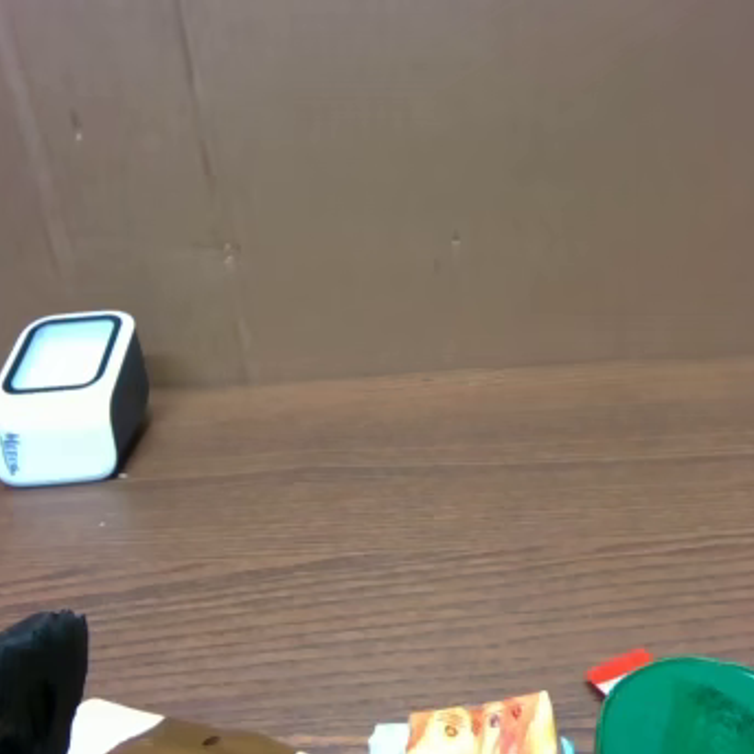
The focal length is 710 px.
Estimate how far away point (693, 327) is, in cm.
62.1
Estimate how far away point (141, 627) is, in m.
0.364
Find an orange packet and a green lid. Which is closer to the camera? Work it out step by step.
Orange packet: at (485, 746), depth ≈ 23.0 cm
Green lid: at (684, 730), depth ≈ 19.5 cm
Compare the depths: 19.5 < 23.0
Answer: green lid
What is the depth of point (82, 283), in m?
0.613
